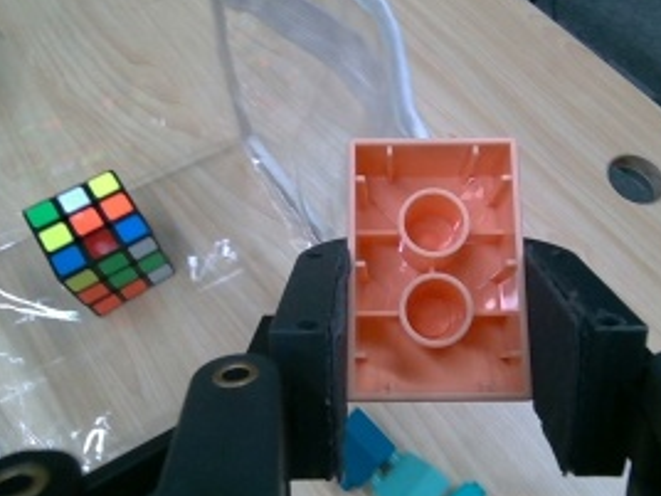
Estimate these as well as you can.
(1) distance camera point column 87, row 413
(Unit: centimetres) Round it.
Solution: 33cm
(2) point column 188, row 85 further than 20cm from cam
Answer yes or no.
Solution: yes
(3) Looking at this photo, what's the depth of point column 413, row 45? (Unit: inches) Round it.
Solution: 19in
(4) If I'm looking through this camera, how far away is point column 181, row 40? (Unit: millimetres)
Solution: 472mm
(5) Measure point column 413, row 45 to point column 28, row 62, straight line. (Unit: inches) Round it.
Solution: 13in
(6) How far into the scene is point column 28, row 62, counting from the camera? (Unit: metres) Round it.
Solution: 0.46m
